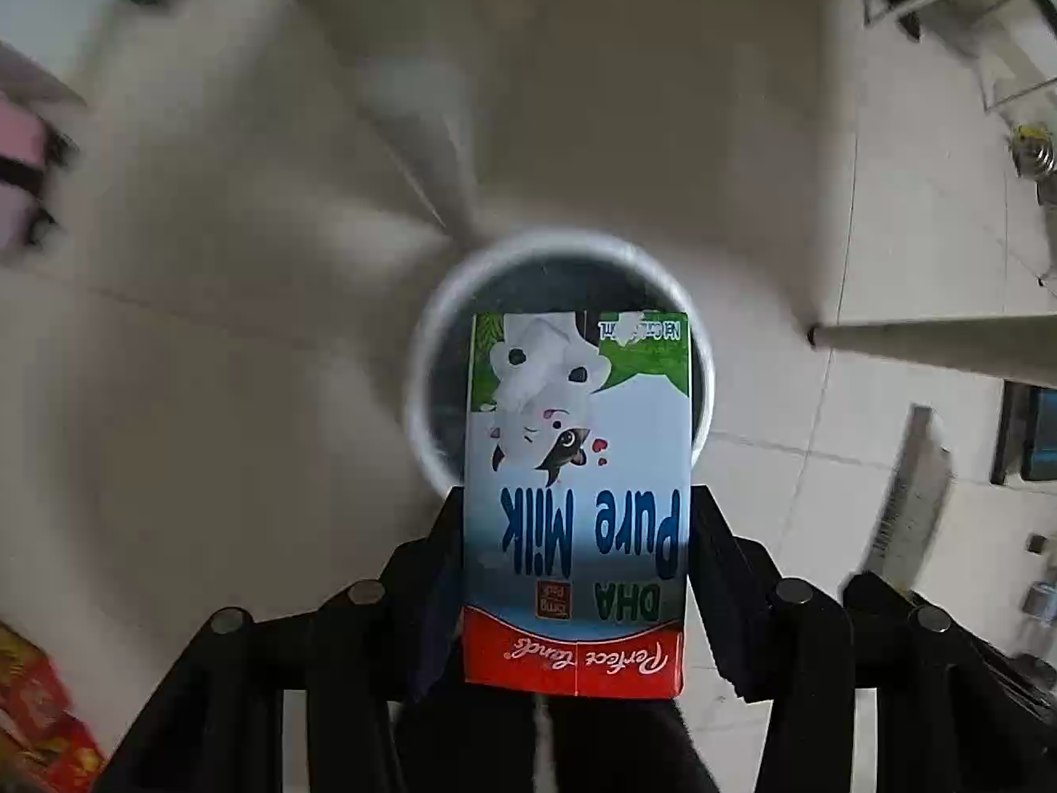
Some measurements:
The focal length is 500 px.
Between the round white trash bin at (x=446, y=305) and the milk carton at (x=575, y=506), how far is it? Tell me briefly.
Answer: Approximately 0.311 m.
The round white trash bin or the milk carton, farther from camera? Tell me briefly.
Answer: The farther one is the round white trash bin.
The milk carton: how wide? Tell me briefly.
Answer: Approximately 0.046 m.
